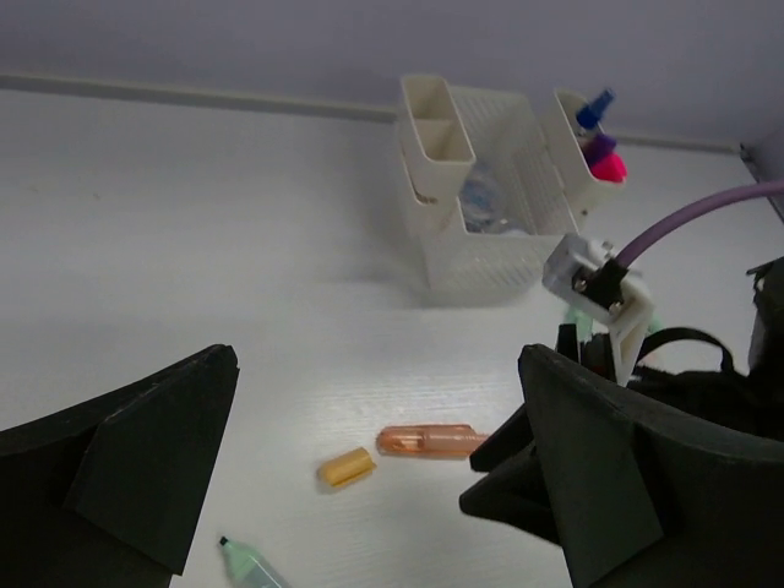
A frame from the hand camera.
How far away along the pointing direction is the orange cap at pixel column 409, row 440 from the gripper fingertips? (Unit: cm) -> approx. 8.2 centimeters
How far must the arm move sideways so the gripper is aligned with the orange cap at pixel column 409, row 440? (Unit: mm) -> right 18 millimeters
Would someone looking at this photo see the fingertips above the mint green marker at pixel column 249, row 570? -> yes
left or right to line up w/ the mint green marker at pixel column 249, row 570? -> left
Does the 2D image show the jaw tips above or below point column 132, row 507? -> above
